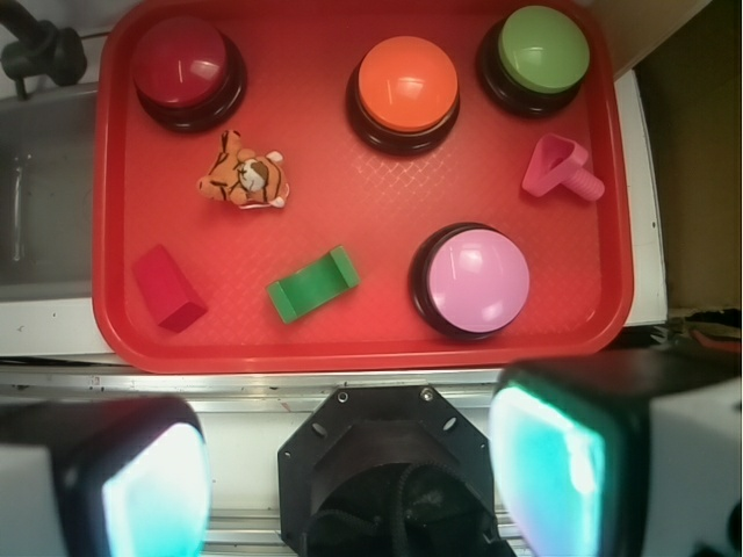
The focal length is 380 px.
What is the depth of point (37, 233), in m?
0.297
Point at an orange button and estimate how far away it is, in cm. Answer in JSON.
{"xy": [405, 86], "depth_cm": 26.6}
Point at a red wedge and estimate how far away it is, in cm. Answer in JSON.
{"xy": [166, 287], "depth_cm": 27.4}
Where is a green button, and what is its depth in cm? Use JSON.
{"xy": [541, 51], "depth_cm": 27.7}
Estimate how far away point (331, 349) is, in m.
0.287
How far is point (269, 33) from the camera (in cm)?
29.9
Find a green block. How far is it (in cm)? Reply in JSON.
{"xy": [312, 283], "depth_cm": 28.2}
